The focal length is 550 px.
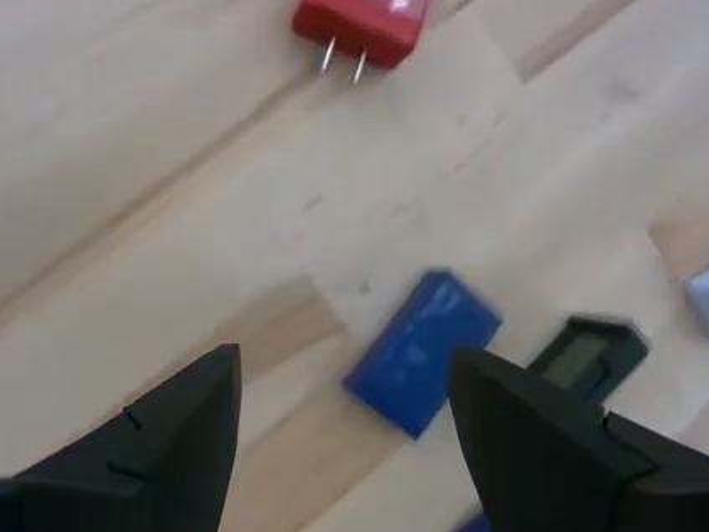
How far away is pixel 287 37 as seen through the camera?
0.681 feet

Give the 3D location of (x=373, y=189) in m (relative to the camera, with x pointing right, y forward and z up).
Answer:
(0.007, 0.218, 0.030)

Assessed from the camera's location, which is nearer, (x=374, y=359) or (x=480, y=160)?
(x=374, y=359)

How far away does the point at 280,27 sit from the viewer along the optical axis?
0.207 m

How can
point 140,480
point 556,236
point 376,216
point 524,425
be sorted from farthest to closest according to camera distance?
point 556,236 > point 376,216 > point 524,425 > point 140,480

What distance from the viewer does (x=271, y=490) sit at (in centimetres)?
20.7

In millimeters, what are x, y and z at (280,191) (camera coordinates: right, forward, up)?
(-29, 207, 29)

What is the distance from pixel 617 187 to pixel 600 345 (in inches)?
3.00

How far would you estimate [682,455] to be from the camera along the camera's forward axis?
0.220 feet

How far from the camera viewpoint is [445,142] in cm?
22.8

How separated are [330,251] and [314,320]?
2.8 cm

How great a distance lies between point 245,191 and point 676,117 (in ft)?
0.670

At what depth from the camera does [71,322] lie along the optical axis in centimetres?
18.4

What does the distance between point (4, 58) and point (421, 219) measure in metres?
0.165

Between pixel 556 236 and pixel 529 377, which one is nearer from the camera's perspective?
pixel 529 377

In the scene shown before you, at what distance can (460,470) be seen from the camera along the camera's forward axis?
0.763ft

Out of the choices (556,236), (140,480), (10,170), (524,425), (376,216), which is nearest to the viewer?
(140,480)

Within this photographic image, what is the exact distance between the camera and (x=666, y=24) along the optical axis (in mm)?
265

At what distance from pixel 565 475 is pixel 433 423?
160mm

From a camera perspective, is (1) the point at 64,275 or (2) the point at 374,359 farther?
(2) the point at 374,359

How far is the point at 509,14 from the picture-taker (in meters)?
0.240

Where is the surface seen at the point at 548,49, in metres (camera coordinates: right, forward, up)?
(0.083, 0.246, 0.094)

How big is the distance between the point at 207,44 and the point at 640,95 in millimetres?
194
